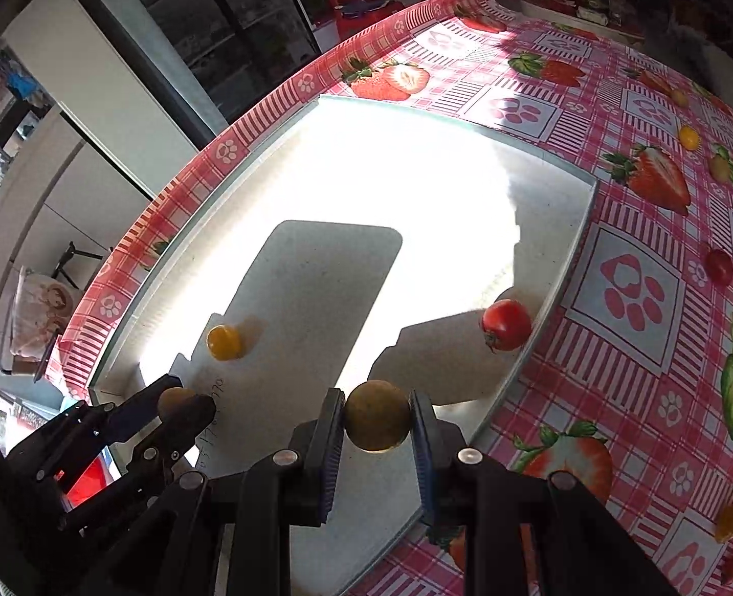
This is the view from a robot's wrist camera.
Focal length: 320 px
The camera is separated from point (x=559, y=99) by 20.2 cm.
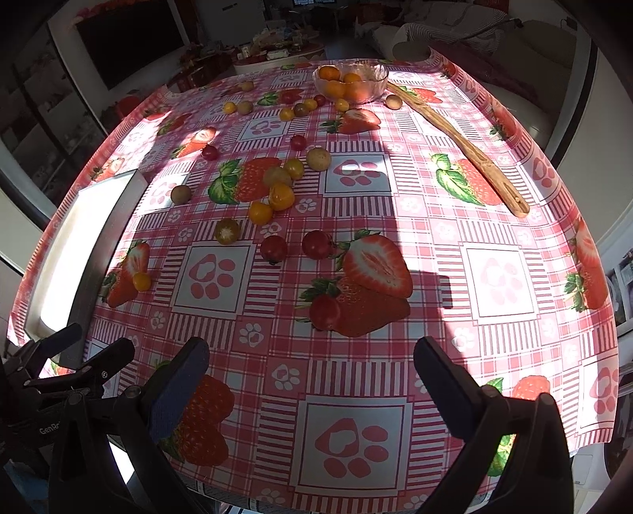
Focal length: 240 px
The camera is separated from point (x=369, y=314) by 16.5 cm.
